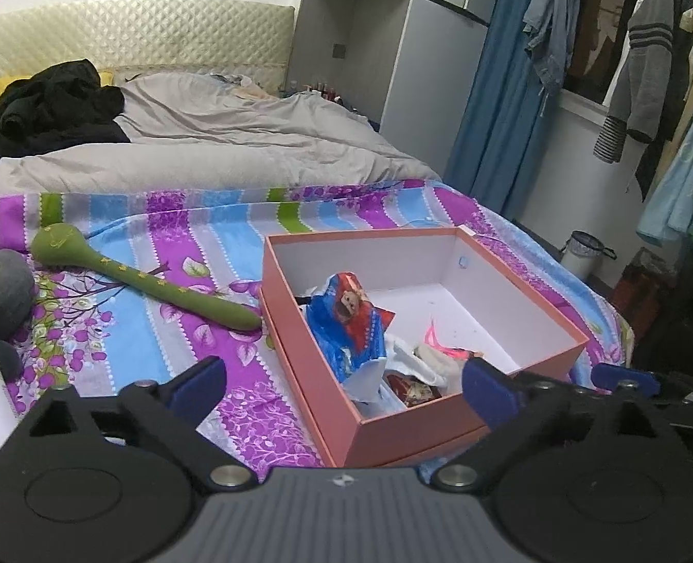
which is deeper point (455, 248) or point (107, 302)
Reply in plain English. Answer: Farther: point (455, 248)
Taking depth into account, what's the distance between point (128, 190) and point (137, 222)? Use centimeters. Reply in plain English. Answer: About 8cm.
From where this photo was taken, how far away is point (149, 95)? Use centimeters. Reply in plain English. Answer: Looks like 94cm.
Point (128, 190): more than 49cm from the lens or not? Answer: Yes.
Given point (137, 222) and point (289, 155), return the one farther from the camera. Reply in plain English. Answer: Point (289, 155), I'd say.
